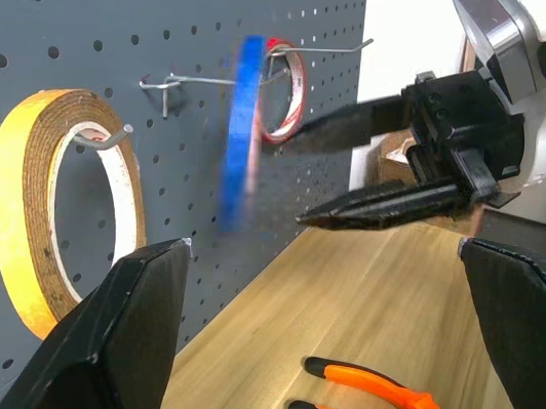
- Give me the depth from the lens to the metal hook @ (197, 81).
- It's about 291 mm away.
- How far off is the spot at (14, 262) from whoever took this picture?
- Its depth is about 121 mm.
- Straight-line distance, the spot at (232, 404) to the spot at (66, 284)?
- Around 220 mm, point to point.
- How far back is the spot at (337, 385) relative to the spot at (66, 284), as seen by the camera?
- Depth difference is 183 mm.
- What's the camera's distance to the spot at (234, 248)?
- The depth is 398 mm.
